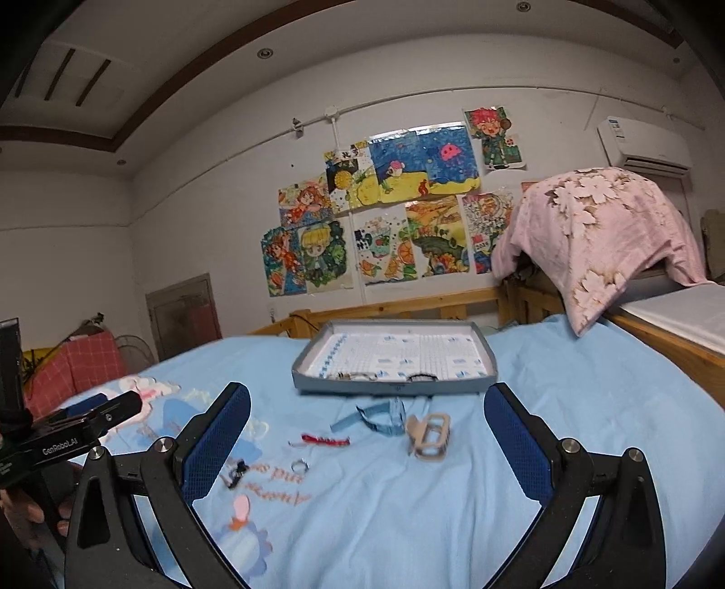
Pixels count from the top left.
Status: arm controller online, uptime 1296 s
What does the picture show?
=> A gripper reaches over a blue-covered bed with a shallow tray and several small items on it, in a room with colourful drawings on the wall.
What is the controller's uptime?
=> 1296 s
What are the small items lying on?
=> A bed
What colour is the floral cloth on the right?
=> Pink
What's the camera's distance to the light blue bedsheet located at (567, 408)? Round it. Don't use digits.
=> twenty-four centimetres
Measure the straight-line distance from the light blue bedsheet located at (567, 408) to the surface at (441, 214). Round it. Don't use digits.
=> one hundred fourteen centimetres
